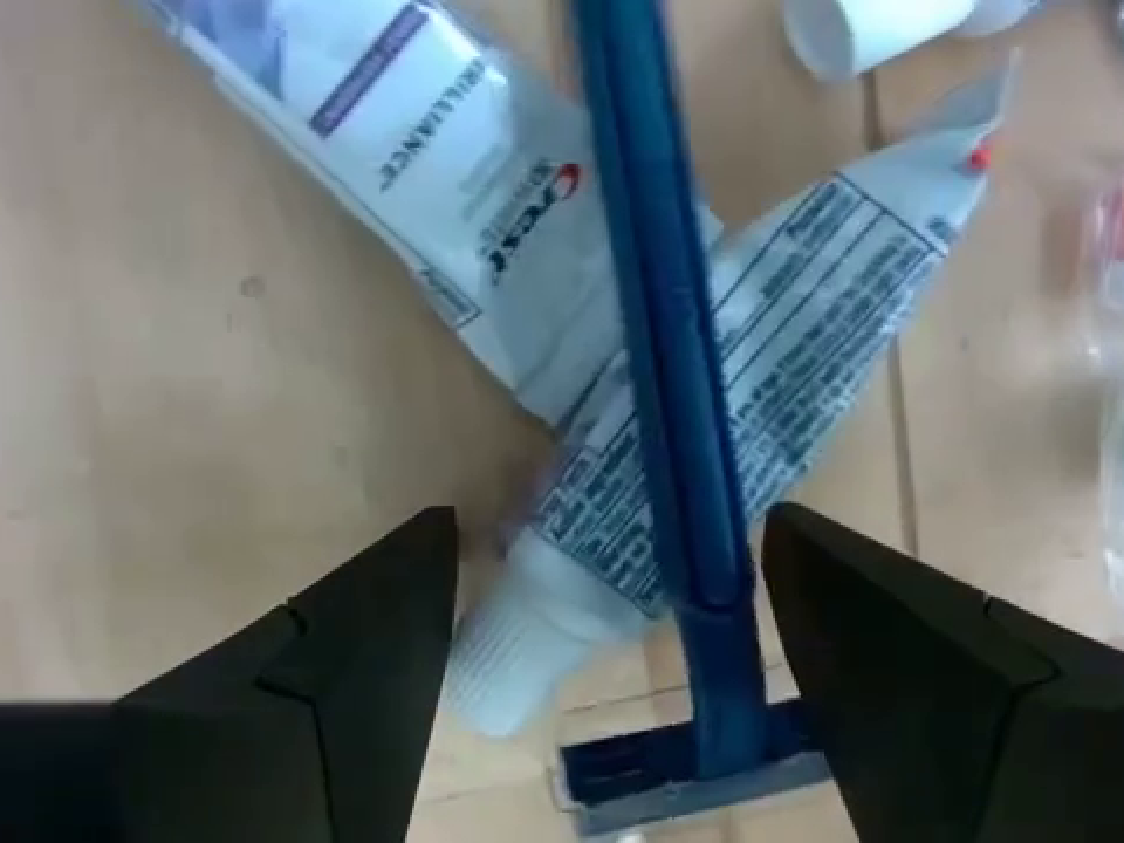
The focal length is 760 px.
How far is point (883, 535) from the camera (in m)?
0.119
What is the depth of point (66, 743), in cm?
3.5
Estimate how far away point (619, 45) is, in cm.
9.0
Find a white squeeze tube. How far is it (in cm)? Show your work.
Location: (432, 132)
Edge pixels: (351, 212), (510, 60)
Size in pixels = √((510 - 351)² + (212 - 60)²) = 220 px
Actual size ≈ 2.6 cm
Depth = focal length × actual size / size in pixels = 760 × 2.6 / 220 = 9.0 cm
